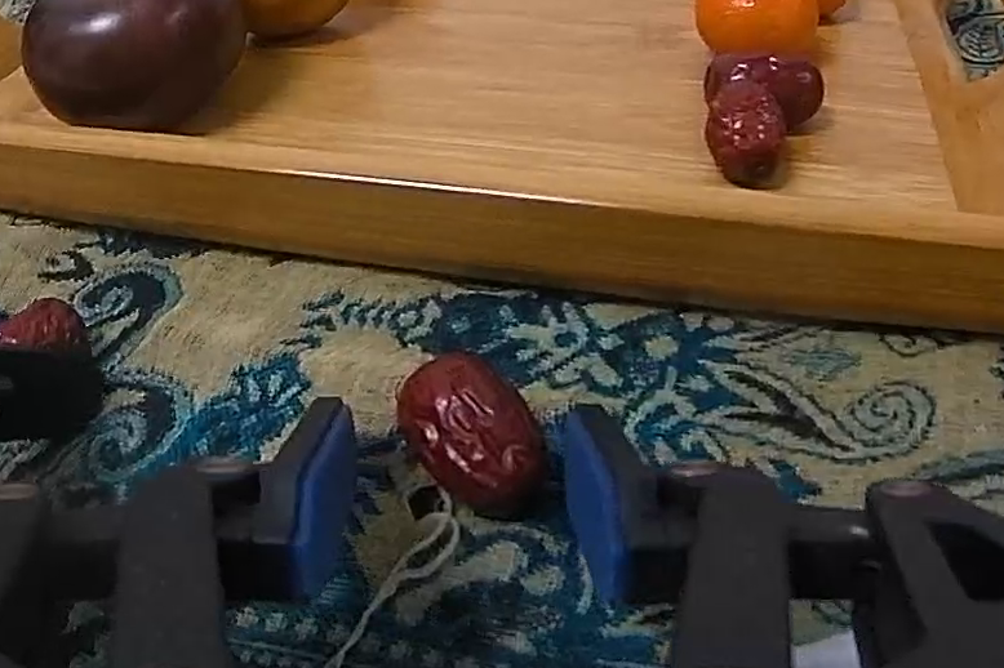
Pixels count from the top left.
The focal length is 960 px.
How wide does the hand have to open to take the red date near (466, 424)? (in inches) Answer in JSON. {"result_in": 0.8}
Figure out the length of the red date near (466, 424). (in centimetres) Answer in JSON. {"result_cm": 3.0}
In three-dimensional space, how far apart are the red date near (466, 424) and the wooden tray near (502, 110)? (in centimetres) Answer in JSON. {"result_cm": 11.8}
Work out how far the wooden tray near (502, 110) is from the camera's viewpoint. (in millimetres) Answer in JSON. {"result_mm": 261}
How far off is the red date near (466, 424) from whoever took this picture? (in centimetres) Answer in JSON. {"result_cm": 16.1}
